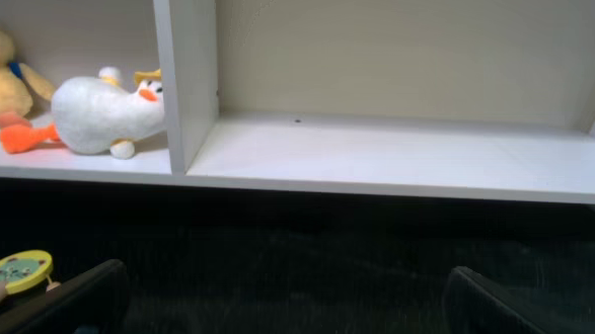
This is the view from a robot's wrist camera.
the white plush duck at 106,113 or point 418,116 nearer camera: white plush duck at 106,113
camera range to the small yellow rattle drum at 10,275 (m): 0.27
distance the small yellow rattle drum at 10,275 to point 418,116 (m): 0.49
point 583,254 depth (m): 0.38
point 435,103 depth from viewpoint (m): 0.47
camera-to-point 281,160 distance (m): 0.34
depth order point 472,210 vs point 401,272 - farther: point 472,210
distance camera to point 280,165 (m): 0.33
